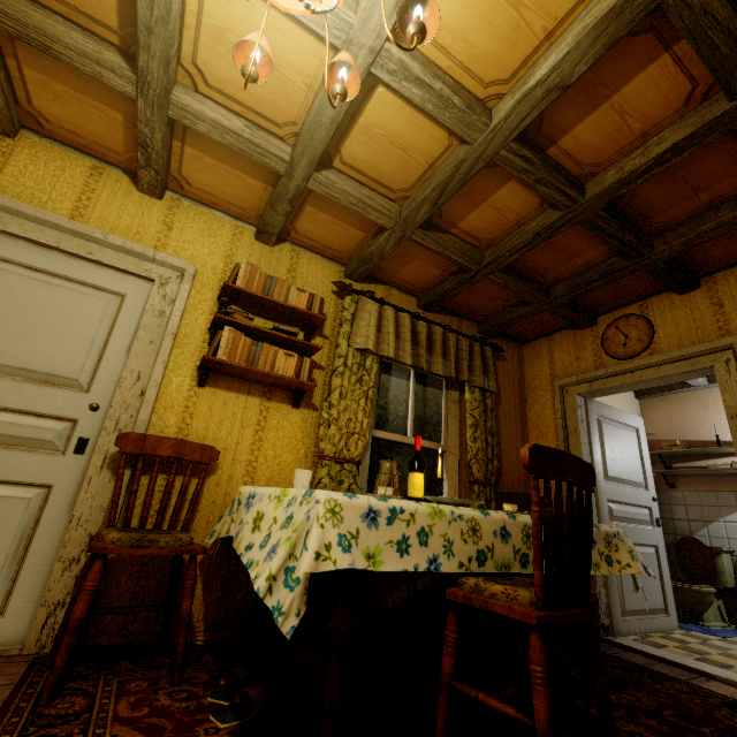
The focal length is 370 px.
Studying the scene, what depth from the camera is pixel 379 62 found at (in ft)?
5.77

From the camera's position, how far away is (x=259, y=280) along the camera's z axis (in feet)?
8.87

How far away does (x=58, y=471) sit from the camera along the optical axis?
208 centimetres

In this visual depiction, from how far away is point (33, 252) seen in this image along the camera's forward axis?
2289 millimetres

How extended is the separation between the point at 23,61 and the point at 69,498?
7.94 feet

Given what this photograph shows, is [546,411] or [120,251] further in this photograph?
[546,411]

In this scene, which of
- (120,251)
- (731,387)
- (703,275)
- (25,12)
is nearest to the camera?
(25,12)

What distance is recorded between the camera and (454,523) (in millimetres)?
1556

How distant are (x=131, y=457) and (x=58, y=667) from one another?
1.00 m

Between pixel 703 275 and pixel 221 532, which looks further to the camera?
pixel 703 275

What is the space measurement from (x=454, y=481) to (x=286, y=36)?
3.34 metres

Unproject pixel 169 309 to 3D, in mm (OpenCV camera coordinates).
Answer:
(-1379, -412, 2559)

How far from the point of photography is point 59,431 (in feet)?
6.98

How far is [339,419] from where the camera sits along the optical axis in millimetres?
2814

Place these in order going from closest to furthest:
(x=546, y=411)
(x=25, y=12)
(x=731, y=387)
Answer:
(x=25, y=12) → (x=731, y=387) → (x=546, y=411)

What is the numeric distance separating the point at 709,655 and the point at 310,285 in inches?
174

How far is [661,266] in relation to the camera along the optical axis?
2.88 meters

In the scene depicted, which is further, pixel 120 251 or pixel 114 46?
pixel 120 251

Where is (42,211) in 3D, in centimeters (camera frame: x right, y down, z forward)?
(-202, -97, 228)

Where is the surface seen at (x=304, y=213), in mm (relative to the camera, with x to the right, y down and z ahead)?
(-499, -1210, 2879)

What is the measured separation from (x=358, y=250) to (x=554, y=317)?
2247 millimetres

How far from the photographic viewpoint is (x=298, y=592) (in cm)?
115

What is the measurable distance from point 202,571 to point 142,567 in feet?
1.08
